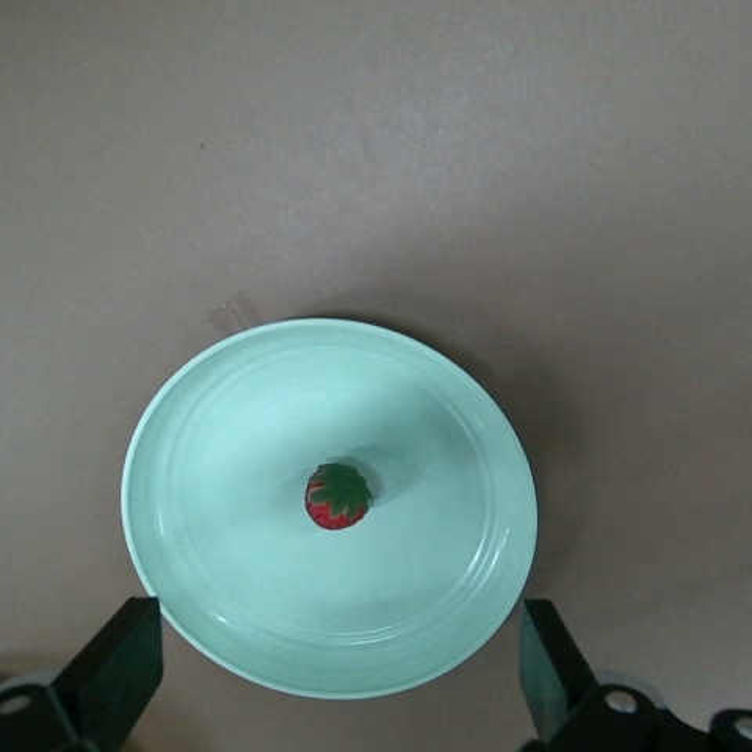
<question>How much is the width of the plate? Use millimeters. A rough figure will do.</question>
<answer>approx. 195 mm</answer>
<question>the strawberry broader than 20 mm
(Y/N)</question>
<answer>Y</answer>
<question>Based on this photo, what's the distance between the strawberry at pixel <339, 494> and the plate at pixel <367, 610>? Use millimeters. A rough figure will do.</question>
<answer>approx. 77 mm</answer>
